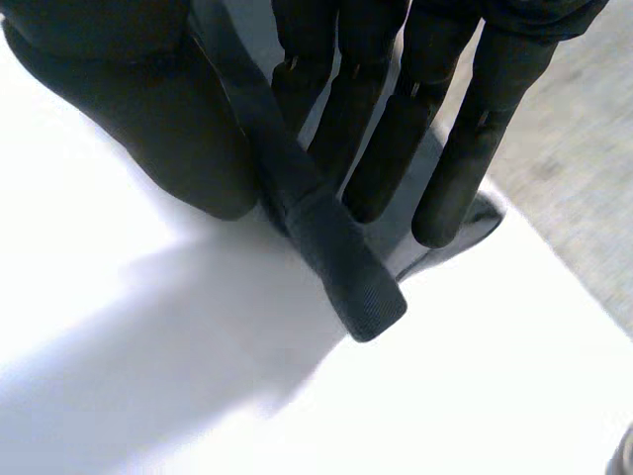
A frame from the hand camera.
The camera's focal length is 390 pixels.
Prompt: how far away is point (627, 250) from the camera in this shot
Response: The camera is 20.1 in from point (627, 250).

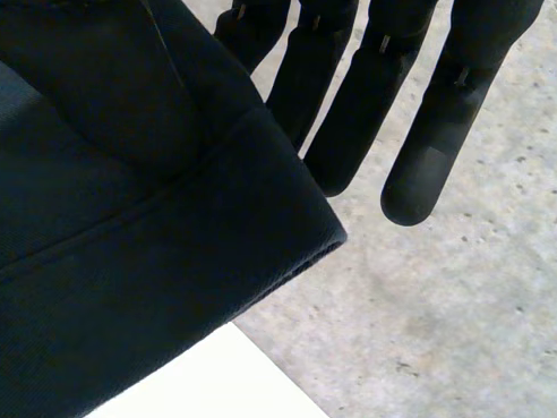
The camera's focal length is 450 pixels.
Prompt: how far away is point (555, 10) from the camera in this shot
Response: The camera is 19.3 in from point (555, 10).

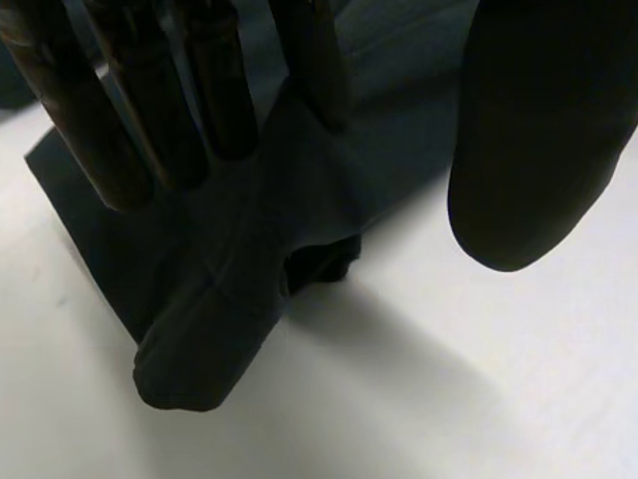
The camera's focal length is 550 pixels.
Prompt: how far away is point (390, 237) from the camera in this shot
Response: The camera is 7.7 in from point (390, 237).

